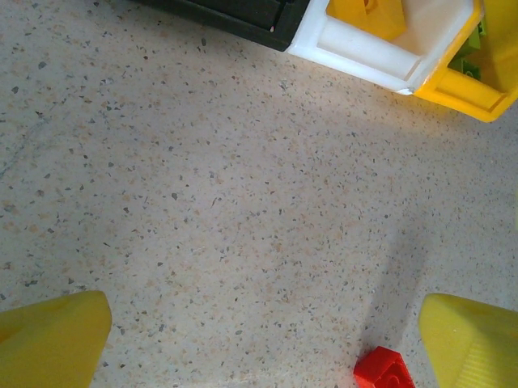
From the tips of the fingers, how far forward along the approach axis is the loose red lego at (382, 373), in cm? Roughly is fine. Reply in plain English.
The approach depth from the fingertips to the loose red lego at (382, 373) is about 7 centimetres.
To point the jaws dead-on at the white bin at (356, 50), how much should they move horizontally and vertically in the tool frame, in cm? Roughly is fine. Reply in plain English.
In the gripper frame, pointing the fingers straight at the white bin at (356, 50) calls for a shift of 6 centimetres to the right and 6 centimetres up.
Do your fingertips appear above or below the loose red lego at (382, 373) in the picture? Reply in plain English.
In the picture, the fingertips are above the loose red lego at (382, 373).
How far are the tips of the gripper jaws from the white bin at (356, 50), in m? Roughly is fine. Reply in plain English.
Straight-line range from the fingertips to the white bin at (356, 50): 0.20 metres.
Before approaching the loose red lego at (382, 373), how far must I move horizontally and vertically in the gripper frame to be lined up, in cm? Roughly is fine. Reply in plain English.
To line the gripper up with the loose red lego at (382, 373) in its own frame, it should move 8 centimetres to the right and 13 centimetres down.
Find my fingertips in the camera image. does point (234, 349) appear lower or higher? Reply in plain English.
Point (234, 349) is lower in the camera image.
